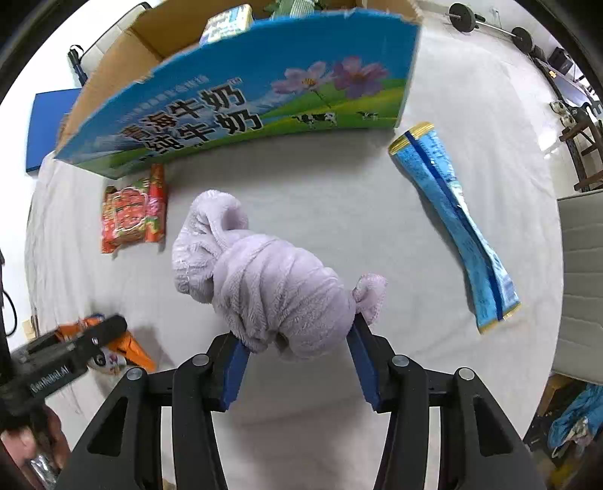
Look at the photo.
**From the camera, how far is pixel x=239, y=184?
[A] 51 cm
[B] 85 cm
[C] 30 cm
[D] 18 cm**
D

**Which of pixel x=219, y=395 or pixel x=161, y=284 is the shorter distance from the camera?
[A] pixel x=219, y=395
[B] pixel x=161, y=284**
A

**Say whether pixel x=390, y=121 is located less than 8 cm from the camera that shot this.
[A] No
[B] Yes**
A

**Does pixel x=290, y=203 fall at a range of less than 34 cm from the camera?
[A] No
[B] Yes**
B

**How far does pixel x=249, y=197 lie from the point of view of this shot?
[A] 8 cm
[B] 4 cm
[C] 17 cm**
C

